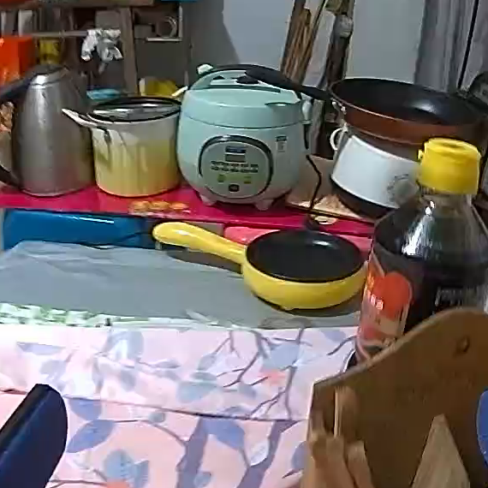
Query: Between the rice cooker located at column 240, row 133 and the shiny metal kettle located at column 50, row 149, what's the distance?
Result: Approximately 0.343 m.
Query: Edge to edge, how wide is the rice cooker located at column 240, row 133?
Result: Approximately 0.212 m.
